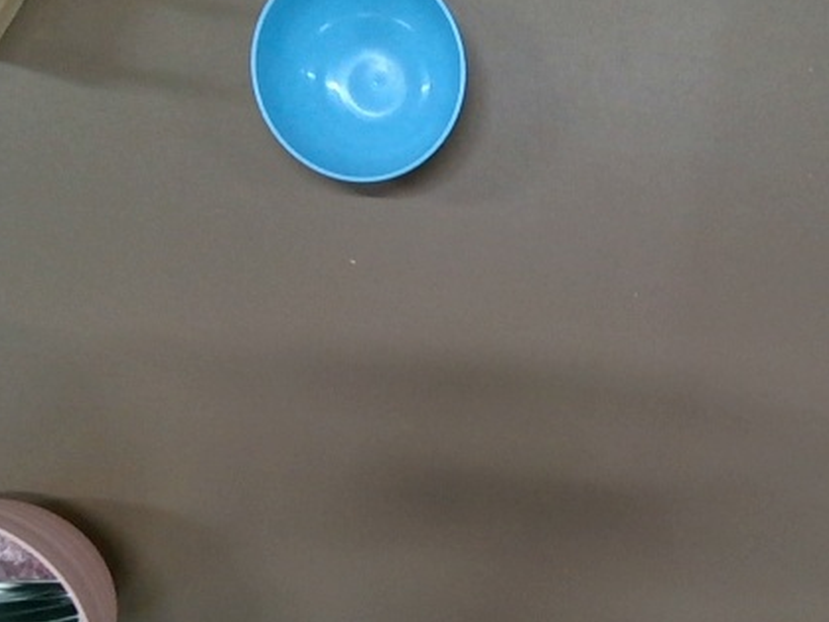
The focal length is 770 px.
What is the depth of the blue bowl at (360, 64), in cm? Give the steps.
Physical size ≈ 13.4 cm
Edge pixels: (251, 67), (464, 67)
Size in pixels = 464 - 251 = 213 px
Depth = focal length * physical size / size in pixels = 770 * 13.4 / 213 = 48.4 cm
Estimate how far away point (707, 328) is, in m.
0.56
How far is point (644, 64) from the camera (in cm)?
51.9
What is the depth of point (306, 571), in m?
0.62
